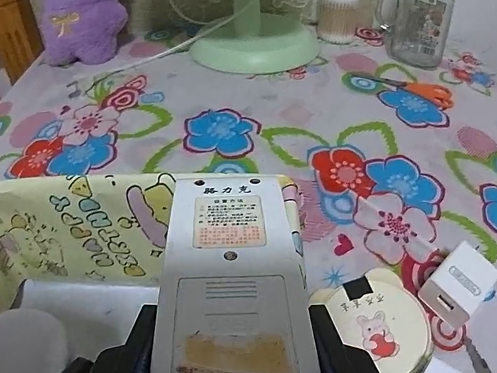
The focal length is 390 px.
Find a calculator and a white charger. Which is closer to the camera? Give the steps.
Calculator: pixel (232, 321), depth ≈ 10.3 cm
White charger: pixel (459, 285), depth ≈ 21.1 cm
Comparison: 10.3 < 21.1
Answer: calculator
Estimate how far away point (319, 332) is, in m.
0.10
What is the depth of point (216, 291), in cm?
11.2
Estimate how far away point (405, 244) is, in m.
0.26
